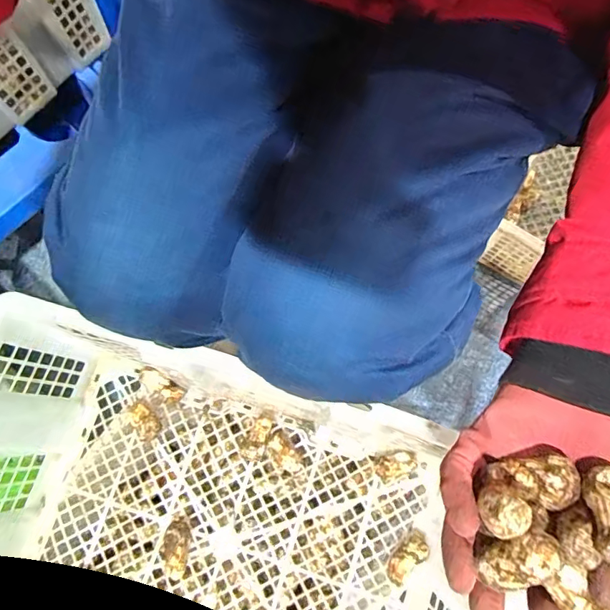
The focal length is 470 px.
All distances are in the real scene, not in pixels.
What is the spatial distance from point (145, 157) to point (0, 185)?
489mm

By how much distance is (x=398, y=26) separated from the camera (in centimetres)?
32.9

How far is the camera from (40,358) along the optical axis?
1.500ft

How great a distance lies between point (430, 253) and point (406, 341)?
0.163 feet

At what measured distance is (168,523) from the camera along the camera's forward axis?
0.50 metres

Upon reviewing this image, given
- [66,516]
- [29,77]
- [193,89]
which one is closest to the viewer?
[193,89]

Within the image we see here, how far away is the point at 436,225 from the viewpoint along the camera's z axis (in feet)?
0.83

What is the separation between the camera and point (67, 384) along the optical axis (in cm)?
50.8

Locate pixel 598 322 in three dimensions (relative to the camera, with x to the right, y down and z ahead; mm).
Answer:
(155, 9, 251)

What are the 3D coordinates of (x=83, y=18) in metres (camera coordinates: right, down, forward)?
(-0.292, -0.377, 0.622)

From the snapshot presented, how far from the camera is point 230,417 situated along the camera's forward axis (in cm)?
52.6

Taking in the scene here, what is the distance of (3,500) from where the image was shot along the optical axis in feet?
1.52

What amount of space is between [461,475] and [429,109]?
0.684ft

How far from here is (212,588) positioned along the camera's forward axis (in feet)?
1.59

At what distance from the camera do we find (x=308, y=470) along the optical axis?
1.687 feet

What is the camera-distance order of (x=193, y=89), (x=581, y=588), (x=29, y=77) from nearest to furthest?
(x=581, y=588) < (x=193, y=89) < (x=29, y=77)

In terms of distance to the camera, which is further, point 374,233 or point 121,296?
point 121,296

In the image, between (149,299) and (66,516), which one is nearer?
(149,299)

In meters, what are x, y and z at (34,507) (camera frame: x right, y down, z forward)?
(-0.292, 0.219, 0.509)

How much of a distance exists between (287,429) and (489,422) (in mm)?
283

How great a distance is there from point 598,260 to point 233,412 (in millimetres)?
388

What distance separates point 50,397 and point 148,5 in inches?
14.78
